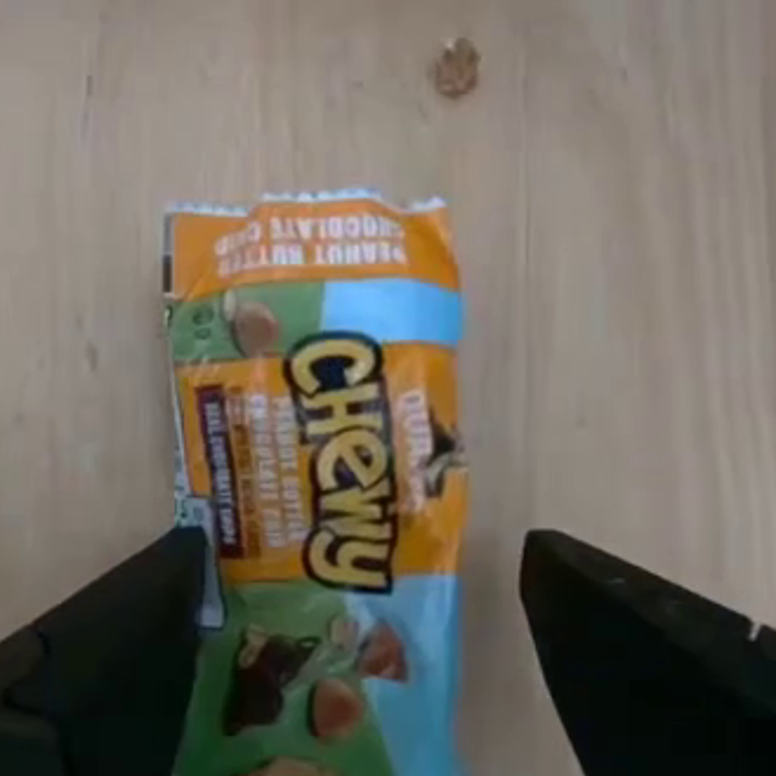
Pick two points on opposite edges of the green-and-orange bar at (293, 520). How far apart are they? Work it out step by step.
Real size ≈ 3.4 cm
Edges: (178, 520), (463, 520)
Size in pixels = 463 - 178 = 285 px
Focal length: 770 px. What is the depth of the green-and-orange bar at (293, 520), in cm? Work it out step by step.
Depth = focal length × real size / size in pixels = 770 × 3.4 / 285 = 9.2 cm
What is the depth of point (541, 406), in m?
0.121
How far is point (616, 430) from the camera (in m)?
0.123
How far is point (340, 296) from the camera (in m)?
0.088
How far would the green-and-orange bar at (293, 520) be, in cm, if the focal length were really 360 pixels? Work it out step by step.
Depth = focal length × real size / size in pixels = 360 × 3.4 / 285 = 4.3 cm
